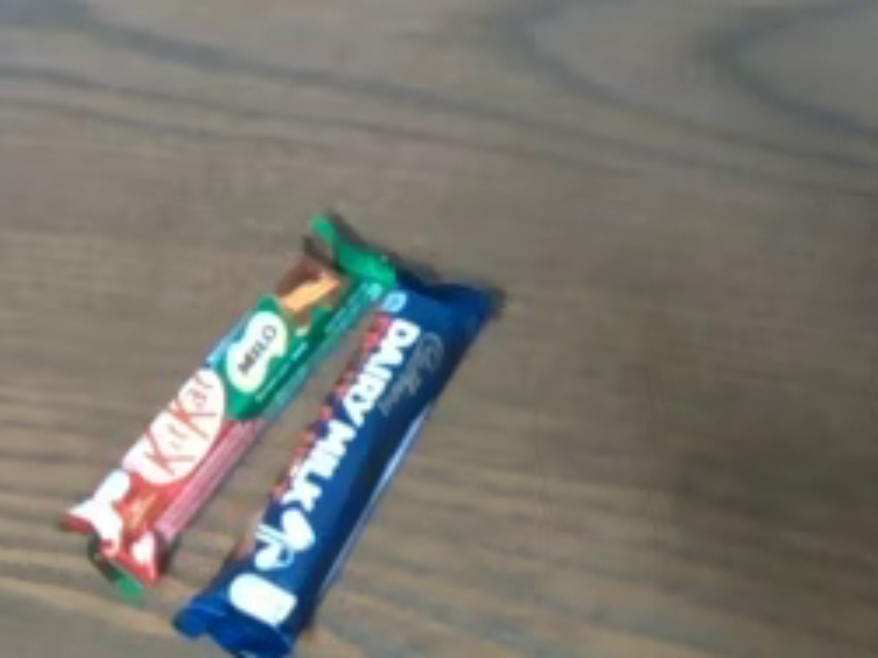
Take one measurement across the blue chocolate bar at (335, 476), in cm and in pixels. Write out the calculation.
True size ~ 14.5 cm
Edge pixels: (224, 648), (460, 284)
Size in the image = sqrt((460 - 224)**2 + (648 - 284)**2) = 434 px
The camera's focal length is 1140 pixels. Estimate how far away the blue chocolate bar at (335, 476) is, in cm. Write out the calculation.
Depth = focal length * true size / size in the image = 1140 * 14.5 / 434 = 38.1 cm
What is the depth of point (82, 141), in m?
0.44
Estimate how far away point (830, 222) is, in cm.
41.2
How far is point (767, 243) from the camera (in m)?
0.41
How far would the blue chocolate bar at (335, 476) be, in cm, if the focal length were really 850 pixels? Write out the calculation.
Depth = focal length * true size / size in the image = 850 * 14.5 / 434 = 28.4 cm
